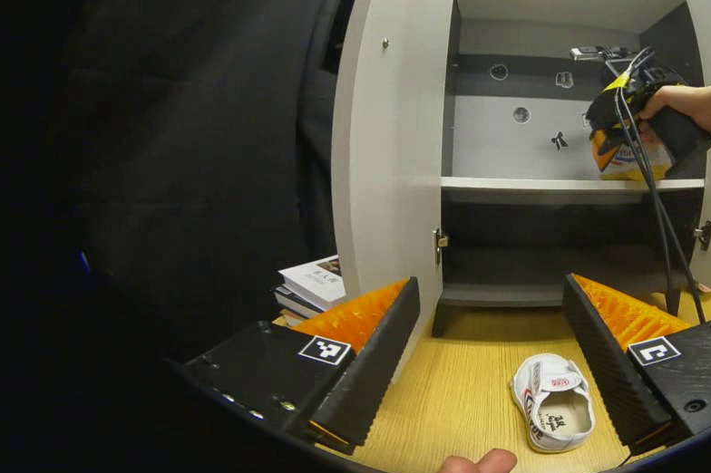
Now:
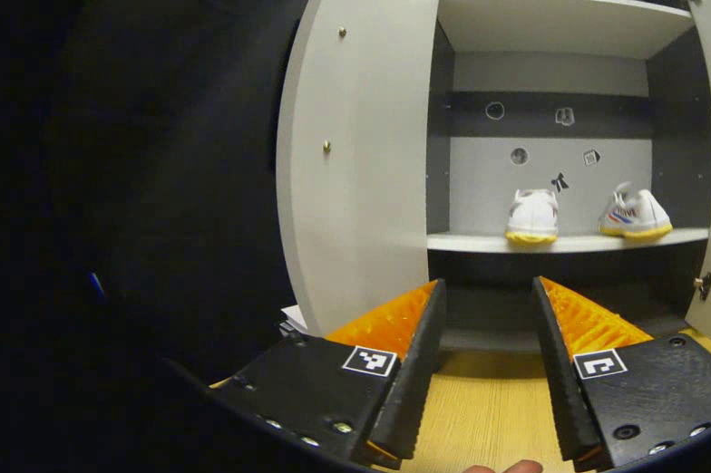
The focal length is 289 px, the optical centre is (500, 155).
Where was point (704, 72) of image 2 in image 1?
[693, 40]
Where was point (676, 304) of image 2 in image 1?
[680, 258]
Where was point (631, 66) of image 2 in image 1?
[626, 38]
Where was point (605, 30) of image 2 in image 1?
[604, 2]
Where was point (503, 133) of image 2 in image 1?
[506, 93]
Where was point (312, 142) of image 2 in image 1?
[374, 37]
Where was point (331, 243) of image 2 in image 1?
[374, 137]
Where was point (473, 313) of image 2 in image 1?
[479, 266]
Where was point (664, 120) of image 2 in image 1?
hidden
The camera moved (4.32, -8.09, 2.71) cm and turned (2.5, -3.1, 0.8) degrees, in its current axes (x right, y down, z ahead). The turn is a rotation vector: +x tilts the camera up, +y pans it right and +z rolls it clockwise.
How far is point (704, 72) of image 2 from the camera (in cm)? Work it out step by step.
Same point in image 1: (693, 40)
Lens distortion: too large to triangulate
Depth by eye ≈ 40.3 cm
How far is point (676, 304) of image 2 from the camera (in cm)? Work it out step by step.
Same point in image 1: (680, 258)
Lens distortion: too large to triangulate
Depth by eye ≈ 42.0 cm
